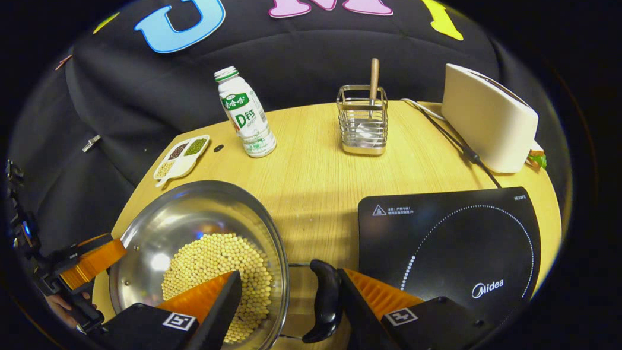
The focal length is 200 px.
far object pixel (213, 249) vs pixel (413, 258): Pixel (213, 249)
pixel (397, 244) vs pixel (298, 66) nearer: Pixel (397, 244)
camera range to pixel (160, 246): 0.201 meters
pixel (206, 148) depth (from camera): 0.464 meters
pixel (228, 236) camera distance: 0.220 meters
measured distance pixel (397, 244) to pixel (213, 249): 0.221 meters
